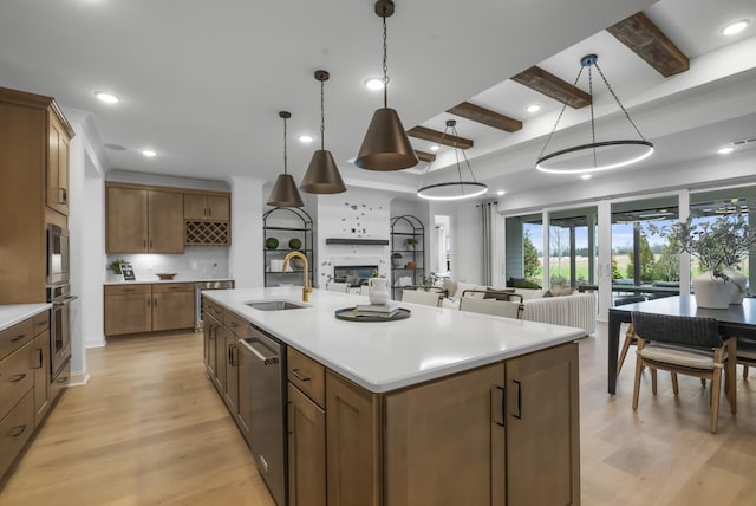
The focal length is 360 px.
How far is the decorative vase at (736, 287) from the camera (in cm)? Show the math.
Edges: (734, 270), (740, 304)
Actual size ≈ 29.8 cm
Size in pixels = sqrt((740 - 734)^2 + (304 - 270)^2) = 35 px
Distance from the camera = focal length * actual size / size in pixels = 360 * 29.8 / 35 = 306.5 cm
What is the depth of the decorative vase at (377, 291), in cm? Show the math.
Edges: (379, 276), (379, 305)
Actual size ≈ 17.0 cm
Size in pixels = 305 - 276 = 29 px
Distance from the camera = focal length * actual size / size in pixels = 360 * 17.0 / 29 = 211.0 cm
